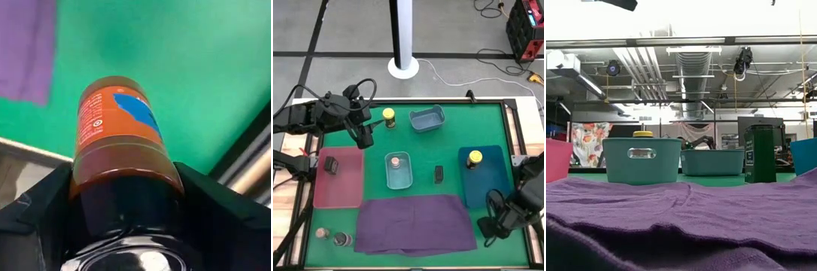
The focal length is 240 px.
nearer item, the orange-labelled spice jar at (116, 143) vs pixel (104, 107): the orange-labelled spice jar at (116, 143)
more distant of pixel (118, 249) / pixel (145, 123): pixel (145, 123)
pixel (193, 86) camera depth: 22.9 cm
distance camera to pixel (52, 240): 7.0 cm
estimated depth of pixel (93, 144): 9.6 cm
distance camera to pixel (86, 229): 7.3 cm
